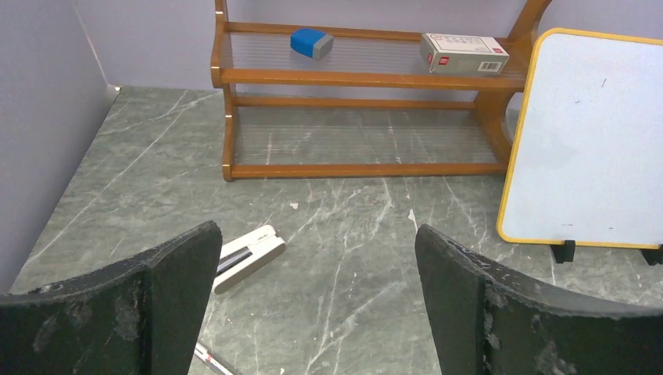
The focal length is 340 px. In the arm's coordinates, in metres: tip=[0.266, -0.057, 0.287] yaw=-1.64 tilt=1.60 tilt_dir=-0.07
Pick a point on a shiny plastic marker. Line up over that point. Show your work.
Shiny plastic marker: at (203, 355)
Spot straight below the gripper: (291, 374)
Gap right in the picture ≈ -0.096 m
Gap up in the picture ≈ 0.015 m
Picture right, in the arm's axes = (cos(yaw), sin(yaw)) = (cos(-1.64), sin(-1.64)) = (-0.069, -0.998)
Picture up, in the arm's axes = (-sin(yaw), cos(yaw)) = (0.998, -0.069)
Move = gap right × picture right + gap up × picture up = -0.096 × (-0.069, -0.998) + 0.015 × (0.998, -0.069) = (0.022, 0.095) m
Target = tip + move = (0.266, -0.057) + (0.022, 0.095) = (0.288, 0.038) m
Length of the move = √(0.022² + 0.095²) = 0.098 m
Lined up to begin with (within 0.02 m)? 0.098 ≥ 0.02, so no
